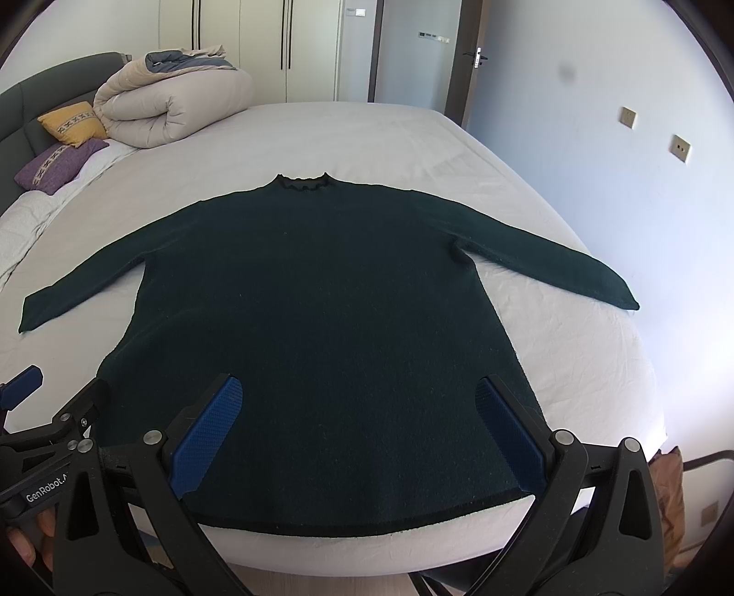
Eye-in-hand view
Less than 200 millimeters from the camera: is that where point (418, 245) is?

no

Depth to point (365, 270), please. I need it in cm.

36.9 centimeters

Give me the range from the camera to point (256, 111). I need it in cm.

112.9 centimeters

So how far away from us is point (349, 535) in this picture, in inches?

6.6 inches

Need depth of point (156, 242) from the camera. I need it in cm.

38.1 centimeters

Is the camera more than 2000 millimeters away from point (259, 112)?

no

